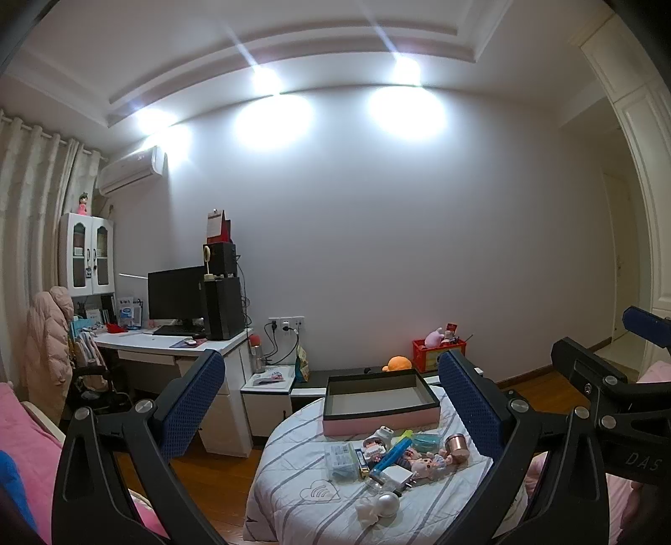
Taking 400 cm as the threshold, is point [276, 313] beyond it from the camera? no
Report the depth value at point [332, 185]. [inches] 66.6 in
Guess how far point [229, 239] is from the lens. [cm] 155.5 cm
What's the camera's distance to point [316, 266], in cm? 170.0 cm
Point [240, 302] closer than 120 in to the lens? yes
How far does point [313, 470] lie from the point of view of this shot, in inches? 15.4 in
